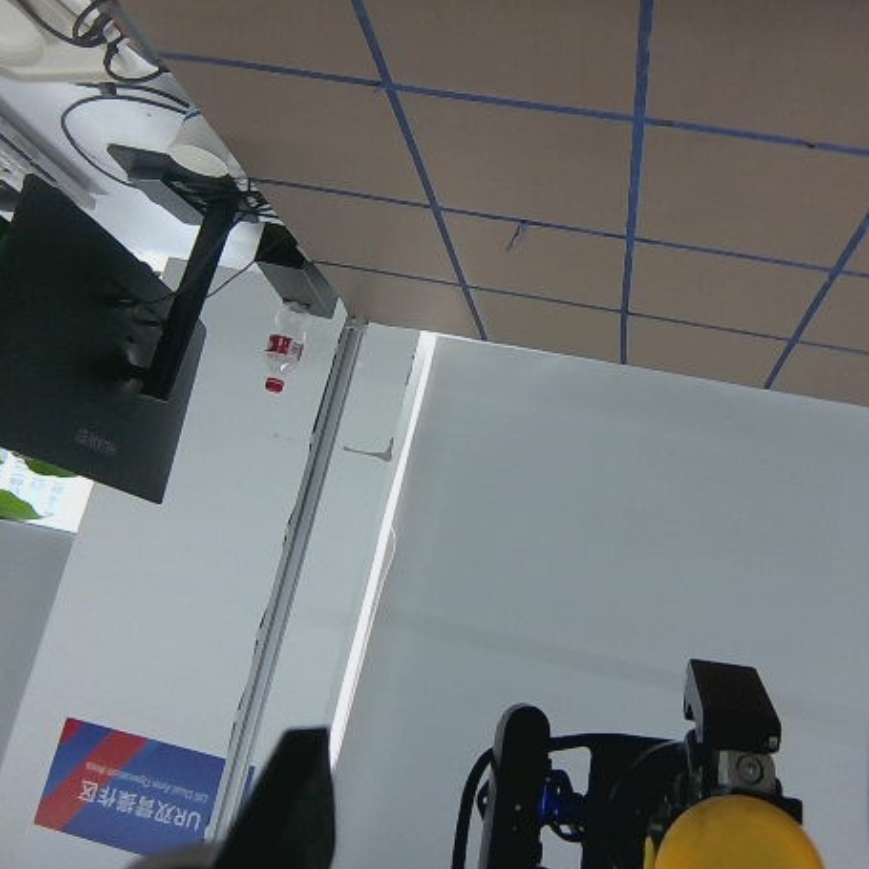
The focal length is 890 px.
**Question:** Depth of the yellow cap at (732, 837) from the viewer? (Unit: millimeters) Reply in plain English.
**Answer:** The distance between the lens and the yellow cap at (732, 837) is 268 mm.

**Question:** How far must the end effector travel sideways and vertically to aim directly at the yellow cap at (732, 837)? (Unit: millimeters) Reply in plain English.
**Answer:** To aim the arm at the yellow cap at (732, 837), jog it 49 mm to the right and 79 mm down.

